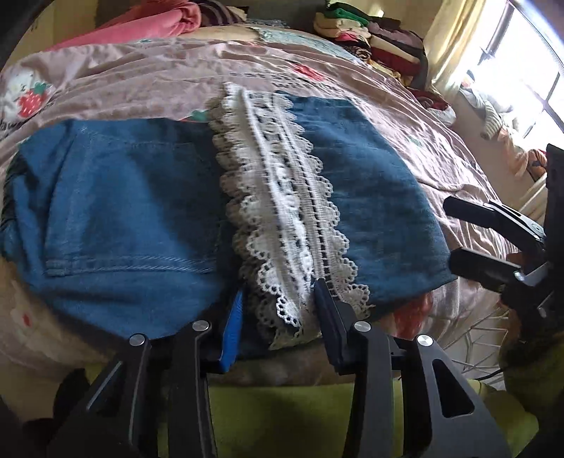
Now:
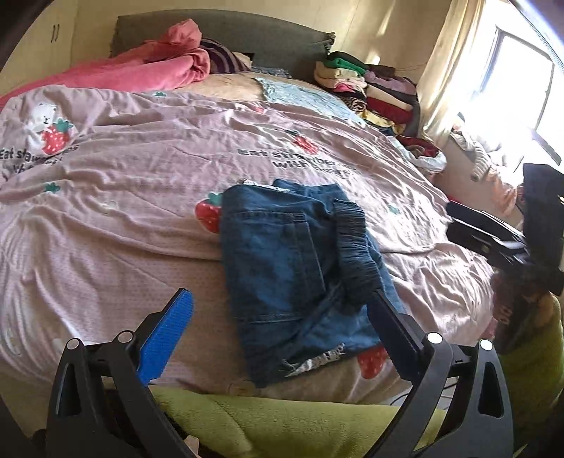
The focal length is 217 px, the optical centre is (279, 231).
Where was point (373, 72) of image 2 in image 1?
[377, 23]
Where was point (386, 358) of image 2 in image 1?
[426, 315]
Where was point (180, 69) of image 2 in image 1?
[168, 21]
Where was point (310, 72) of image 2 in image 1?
[309, 24]
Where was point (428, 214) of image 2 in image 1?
[451, 153]
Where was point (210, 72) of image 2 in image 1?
[202, 25]
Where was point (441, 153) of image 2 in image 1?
[450, 108]
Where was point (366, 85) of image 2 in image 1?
[369, 35]
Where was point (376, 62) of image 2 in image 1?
[380, 15]
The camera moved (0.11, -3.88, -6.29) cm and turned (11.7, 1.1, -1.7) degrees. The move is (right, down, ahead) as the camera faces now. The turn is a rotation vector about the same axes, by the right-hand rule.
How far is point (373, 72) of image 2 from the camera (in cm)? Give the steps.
Same point in image 1: (377, 23)
Lens distortion: too large to triangulate
Depth ≈ 141.2 cm
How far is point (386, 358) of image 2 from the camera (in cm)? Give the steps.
Same point in image 1: (426, 315)
Lens distortion: too large to triangulate
Depth ≈ 19.7 cm
